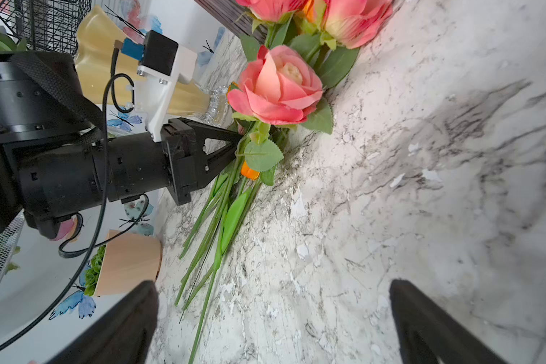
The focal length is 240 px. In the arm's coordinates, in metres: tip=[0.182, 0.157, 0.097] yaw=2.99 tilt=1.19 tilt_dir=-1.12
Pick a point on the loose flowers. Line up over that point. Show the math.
Loose flowers: pixel (233, 214)
Going straight down, the gripper lands at: (400, 289)
Gap right in the image ≈ -0.188 m
Gap up in the image ≈ 0.069 m
Image right, in the arm's axes = (cos(yaw), sin(yaw)) = (cos(2.99), sin(2.99)) = (-0.989, 0.151)
Image up, in the arm's axes = (-sin(yaw), cos(yaw)) = (-0.151, -0.989)
Move = gap right × image right + gap up × image up = -0.188 × (-0.989, 0.151) + 0.069 × (-0.151, -0.989) = (0.176, -0.097) m
Target = tip + move = (0.182, 0.157) + (0.176, -0.097) = (0.358, 0.060) m
Length of the move = √(0.176² + (-0.097)²) = 0.201 m
Lined up to begin with (within 0.02 m)? 0.201 ≥ 0.02, so no
